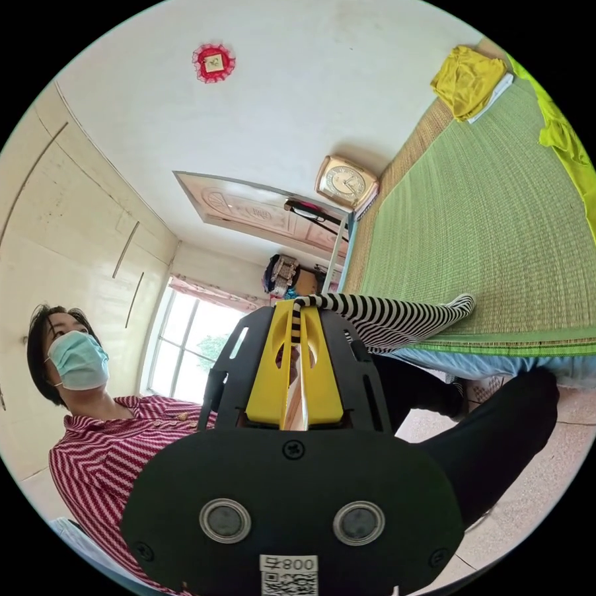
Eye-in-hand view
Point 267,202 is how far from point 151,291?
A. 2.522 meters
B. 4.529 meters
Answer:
A
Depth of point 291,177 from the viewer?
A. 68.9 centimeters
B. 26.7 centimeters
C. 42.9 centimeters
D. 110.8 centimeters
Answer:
D
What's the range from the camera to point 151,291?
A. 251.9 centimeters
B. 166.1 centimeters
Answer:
A
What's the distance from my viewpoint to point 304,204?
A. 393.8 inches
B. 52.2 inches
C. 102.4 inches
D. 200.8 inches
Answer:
B
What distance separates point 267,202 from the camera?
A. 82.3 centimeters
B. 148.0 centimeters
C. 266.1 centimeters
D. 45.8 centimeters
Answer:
B
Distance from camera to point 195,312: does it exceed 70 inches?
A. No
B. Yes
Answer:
B
